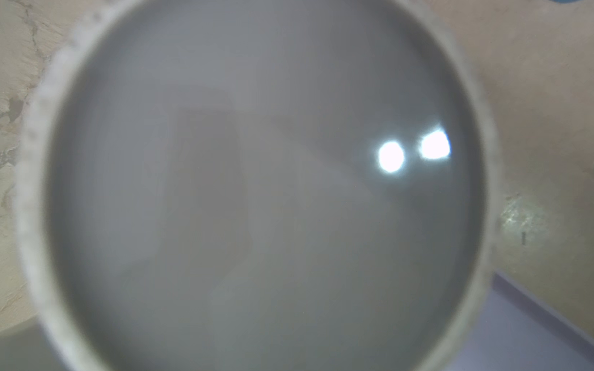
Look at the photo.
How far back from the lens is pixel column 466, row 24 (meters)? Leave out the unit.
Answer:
0.163
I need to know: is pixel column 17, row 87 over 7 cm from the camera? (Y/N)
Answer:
Y
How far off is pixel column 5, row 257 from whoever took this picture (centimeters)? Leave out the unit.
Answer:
16.9
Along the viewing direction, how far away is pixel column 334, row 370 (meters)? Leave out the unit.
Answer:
0.067
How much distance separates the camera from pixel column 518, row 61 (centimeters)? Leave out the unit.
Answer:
16.0
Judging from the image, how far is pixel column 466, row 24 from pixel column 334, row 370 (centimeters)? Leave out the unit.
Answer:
19.9
